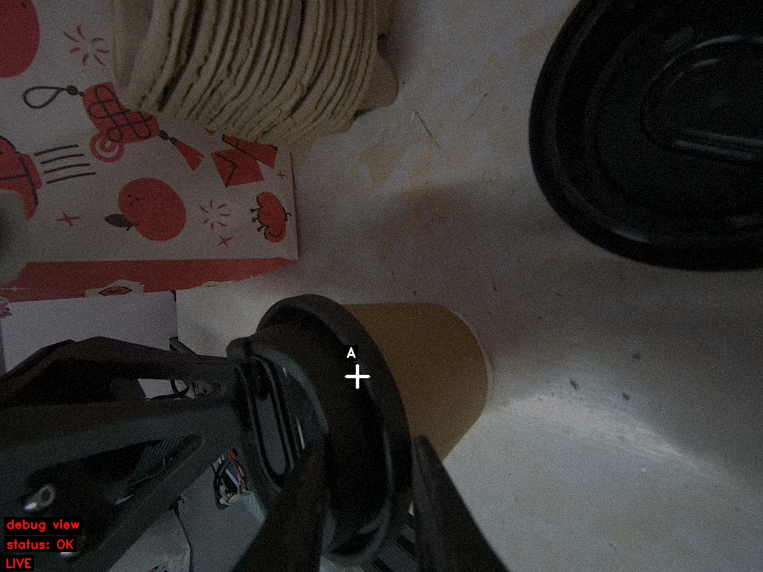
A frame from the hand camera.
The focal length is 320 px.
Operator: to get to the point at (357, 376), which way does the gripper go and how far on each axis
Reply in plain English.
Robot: Relative to the gripper's fingertips, the point at (357, 376) is positioned 0.2 in to the left, 0.7 in up and 0.5 in forward.
